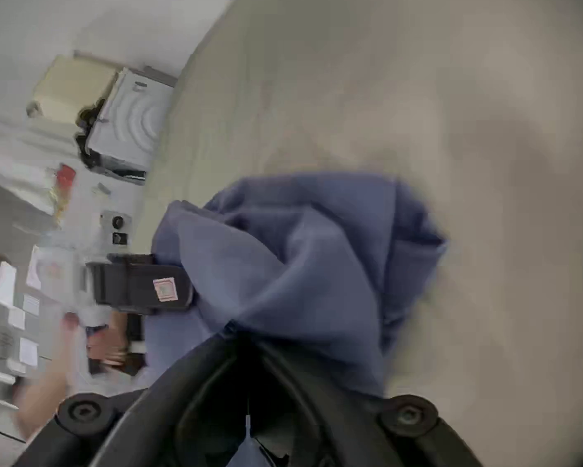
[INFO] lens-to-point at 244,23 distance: 12.5 inches
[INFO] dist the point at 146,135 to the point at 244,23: 36.5 inches
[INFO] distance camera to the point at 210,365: 2.7 inches
